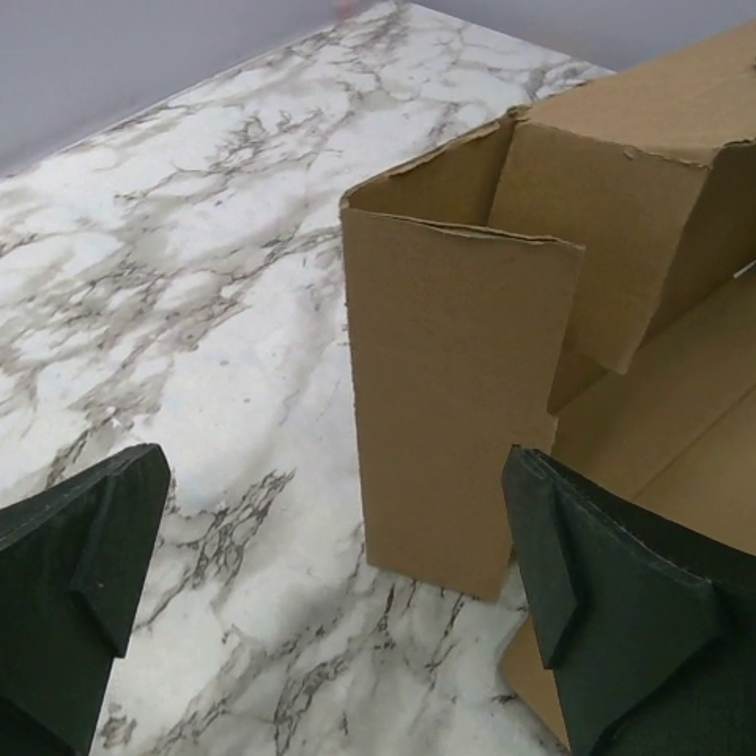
**How far are the fingers' ends from the box seen at (676, 169)? In cm, please. Just the number.**
11.0

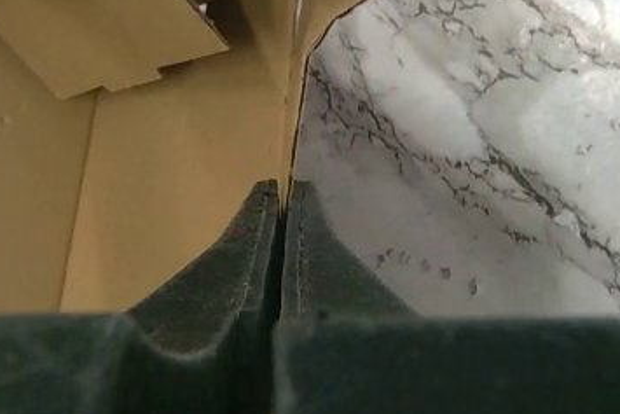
**How far are the fingers' ends from the cardboard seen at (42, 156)? In cm, please. Just the number.**
16.6

